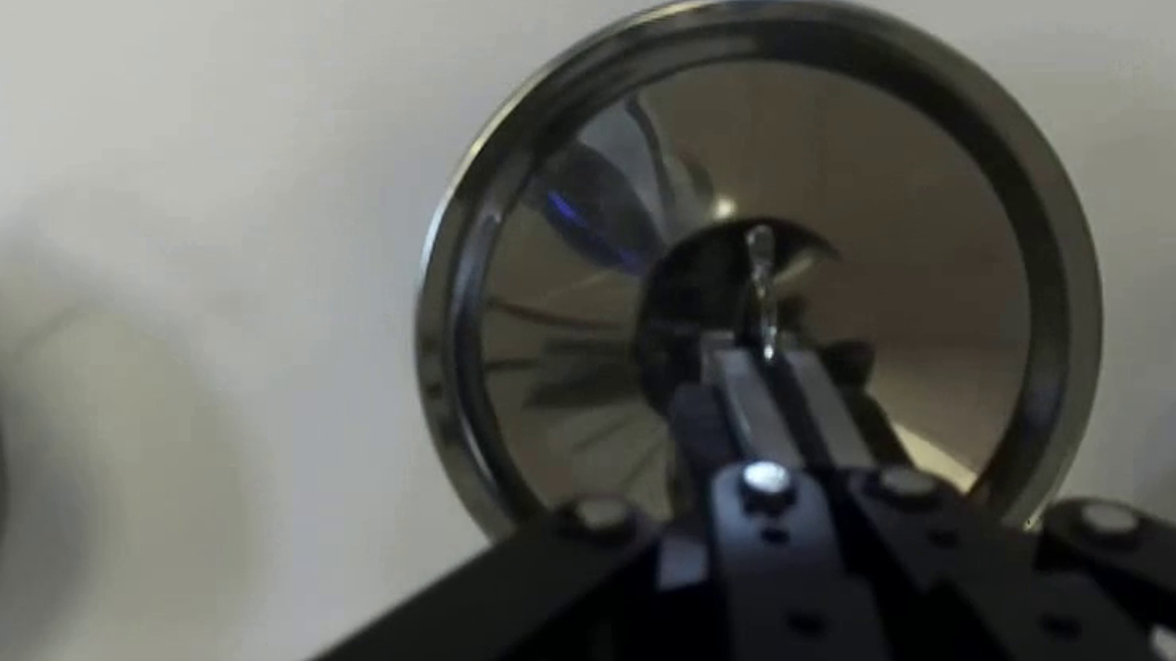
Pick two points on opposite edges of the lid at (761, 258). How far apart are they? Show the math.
Physical size ≈ 10.0 cm
Edges: (423, 266), (1092, 252)
Size in pixels = √((1092 - 423)² + (266 - 252)²) = 669 px
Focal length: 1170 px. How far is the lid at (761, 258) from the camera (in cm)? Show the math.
Distance from the camera = focal length · physical size / size in pixels = 1170 · 10.0 / 669 = 17.5 cm
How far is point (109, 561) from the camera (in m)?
0.232
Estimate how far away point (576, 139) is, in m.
0.177
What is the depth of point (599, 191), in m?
0.177
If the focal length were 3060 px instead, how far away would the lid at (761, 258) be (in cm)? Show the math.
Distance from the camera = focal length · physical size / size in pixels = 3060 · 10.0 / 669 = 45.7 cm
